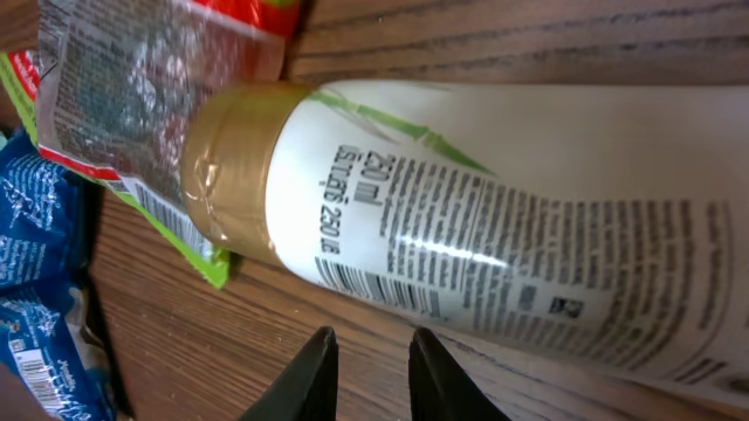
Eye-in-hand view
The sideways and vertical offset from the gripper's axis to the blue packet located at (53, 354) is 171 mm to the left and 84 mm down.
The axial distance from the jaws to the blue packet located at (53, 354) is 78 mm.
